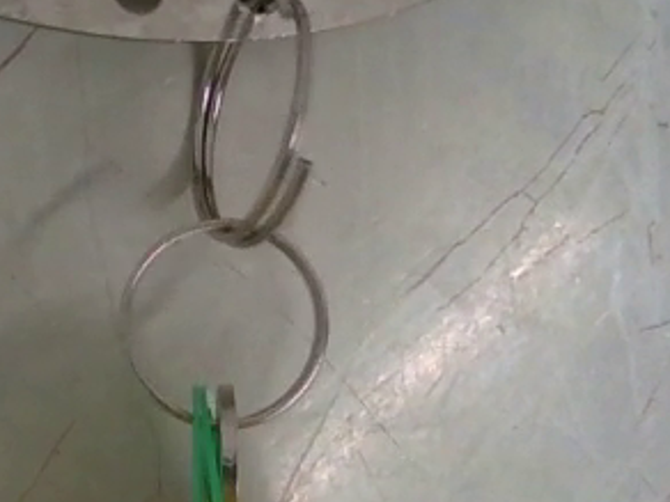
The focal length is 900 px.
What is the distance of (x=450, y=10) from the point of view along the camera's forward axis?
0.099m

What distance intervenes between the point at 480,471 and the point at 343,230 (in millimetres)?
33

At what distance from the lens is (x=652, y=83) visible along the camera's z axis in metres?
0.109

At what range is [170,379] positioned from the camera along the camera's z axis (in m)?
0.091

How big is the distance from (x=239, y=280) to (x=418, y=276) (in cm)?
2.0

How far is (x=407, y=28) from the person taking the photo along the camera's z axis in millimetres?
97

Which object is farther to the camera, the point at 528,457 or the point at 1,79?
the point at 528,457

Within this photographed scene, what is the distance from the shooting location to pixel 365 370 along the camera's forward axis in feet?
0.326

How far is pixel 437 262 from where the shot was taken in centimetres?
10.1

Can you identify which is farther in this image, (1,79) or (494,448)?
(494,448)

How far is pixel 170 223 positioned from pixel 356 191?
0.020 metres

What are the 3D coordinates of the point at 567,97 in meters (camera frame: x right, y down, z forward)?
(0.026, -0.017, 0.105)

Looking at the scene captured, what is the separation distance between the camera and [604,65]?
0.107 meters

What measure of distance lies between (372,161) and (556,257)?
25 millimetres

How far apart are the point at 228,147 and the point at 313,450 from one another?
0.111ft

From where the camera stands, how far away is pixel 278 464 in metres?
0.097

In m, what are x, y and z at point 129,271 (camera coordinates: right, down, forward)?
(-0.021, 0.002, 0.088)

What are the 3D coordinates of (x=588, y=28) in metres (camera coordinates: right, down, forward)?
(0.028, -0.025, 0.105)

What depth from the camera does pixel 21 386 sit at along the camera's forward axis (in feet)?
0.280

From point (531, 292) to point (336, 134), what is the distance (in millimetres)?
30
